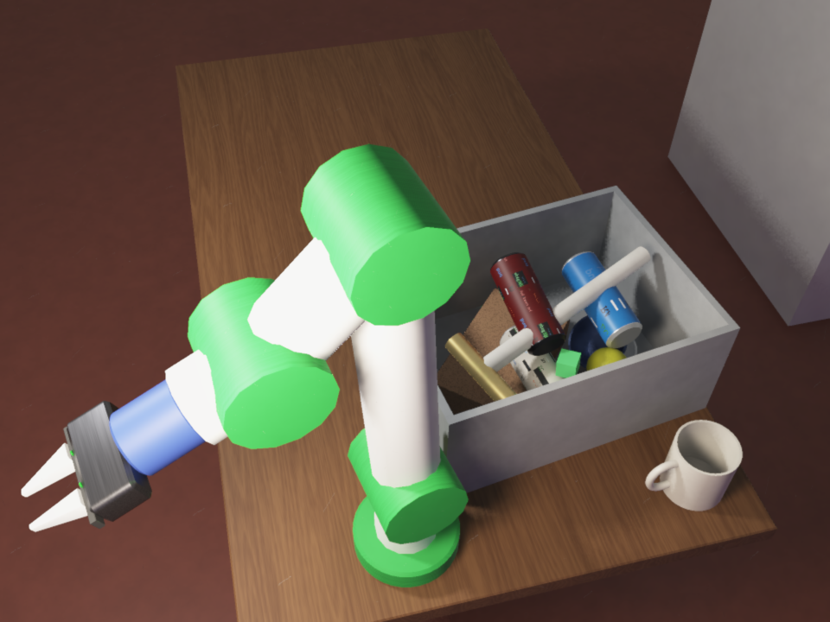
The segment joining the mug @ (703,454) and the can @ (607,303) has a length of 24 centimetres.
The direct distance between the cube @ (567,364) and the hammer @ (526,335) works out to 6 centimetres.
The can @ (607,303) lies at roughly 115 centimetres from the camera.
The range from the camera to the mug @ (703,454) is 115 centimetres.
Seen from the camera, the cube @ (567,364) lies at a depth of 110 centimetres.
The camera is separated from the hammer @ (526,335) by 111 centimetres.
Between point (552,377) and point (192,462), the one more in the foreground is point (552,377).
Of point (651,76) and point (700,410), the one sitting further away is point (651,76).
